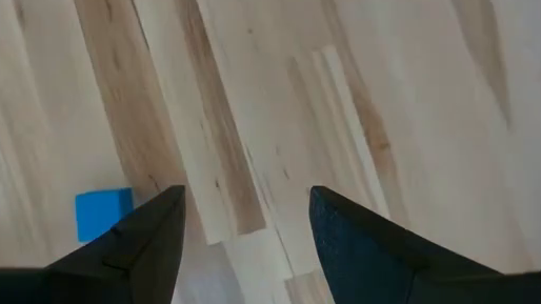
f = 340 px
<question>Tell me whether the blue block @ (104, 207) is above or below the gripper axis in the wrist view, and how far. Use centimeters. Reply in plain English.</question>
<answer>That's 5.8 centimeters down, gripper frame.</answer>
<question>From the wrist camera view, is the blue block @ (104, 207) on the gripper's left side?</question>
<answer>yes</answer>
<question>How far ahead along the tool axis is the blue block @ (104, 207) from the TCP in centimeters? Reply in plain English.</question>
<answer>Roughly 9.5 centimeters.</answer>
